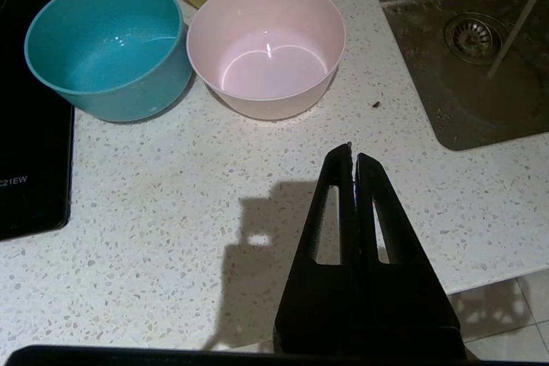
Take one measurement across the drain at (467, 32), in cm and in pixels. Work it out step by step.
Real size: about 9.5 cm
Edge pixels: (448, 22), (498, 50)
Size in pixels = sqrt((498 - 448)^2 + (50 - 22)^2) = 57 px
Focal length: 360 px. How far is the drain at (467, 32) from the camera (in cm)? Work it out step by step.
Distance from the camera = focal length * real size / size in pixels = 360 * 9.5 / 57 = 60.0 cm
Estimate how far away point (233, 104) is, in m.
0.261
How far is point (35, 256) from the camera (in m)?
0.238
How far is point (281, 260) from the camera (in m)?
0.240
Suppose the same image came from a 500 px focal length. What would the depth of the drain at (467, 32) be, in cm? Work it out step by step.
Distance from the camera = focal length * real size / size in pixels = 500 * 9.5 / 57 = 83.3 cm
